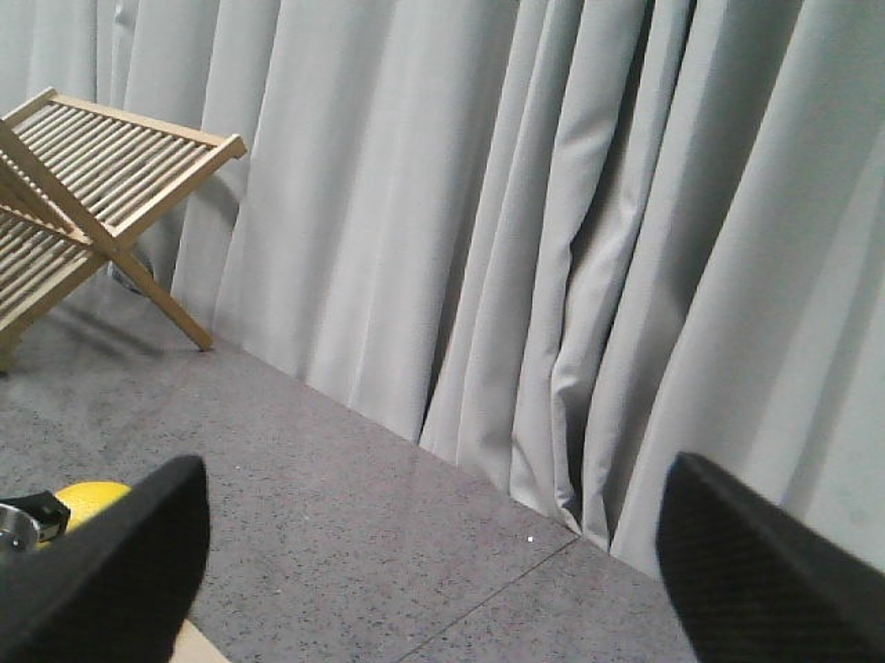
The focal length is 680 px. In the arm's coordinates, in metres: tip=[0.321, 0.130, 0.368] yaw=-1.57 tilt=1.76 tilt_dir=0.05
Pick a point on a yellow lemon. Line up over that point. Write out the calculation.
Yellow lemon: at (87, 497)
Spot straight below the gripper: below the image
Error right in the image ≈ -0.176 m
Error up in the image ≈ 0.247 m
Image right, in the arm's axes = (cos(yaw), sin(yaw)) = (cos(-1.57), sin(-1.57)) = (0.001, -1.000)
Image up, in the arm's axes = (-sin(yaw), cos(yaw)) = (1.000, 0.001)
Move = error right * image right + error up * image up = -0.176 * (0.001, -1.000) + 0.247 * (1.000, 0.001) = (0.247, 0.176) m
Goal = tip + move = (0.321, 0.130) + (0.247, 0.176) = (0.568, 0.306) m
Length of the move = sqrt(0.247^2 + 0.176^2) = 0.303 m
Lined up before moving (within 0.02 m)? 0.303 >= 0.02, so no
